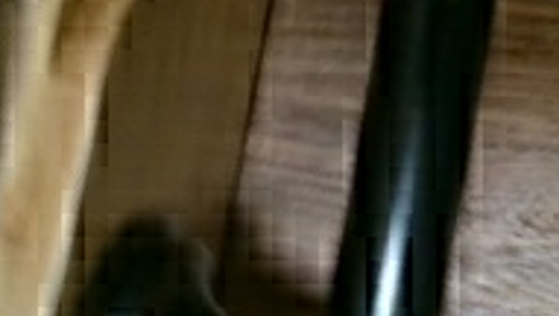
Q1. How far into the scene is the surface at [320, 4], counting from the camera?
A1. The distance from the camera to the surface at [320, 4] comes out to 9.2 inches.

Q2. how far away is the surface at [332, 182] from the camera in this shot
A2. From the viewpoint of this photo, the surface at [332, 182] is 9.0 inches away.

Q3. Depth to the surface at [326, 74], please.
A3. The surface at [326, 74] has a depth from the camera of 9.1 inches.

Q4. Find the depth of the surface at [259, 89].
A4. The camera sees the surface at [259, 89] at a depth of 9.1 inches.

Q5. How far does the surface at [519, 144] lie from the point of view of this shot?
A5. Seen from the camera, the surface at [519, 144] lies at a depth of 8.7 inches.

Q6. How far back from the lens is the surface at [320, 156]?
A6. The surface at [320, 156] is at a depth of 9.1 inches.

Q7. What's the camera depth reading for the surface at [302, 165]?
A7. In this image, the depth of the surface at [302, 165] is roughly 9.1 inches.

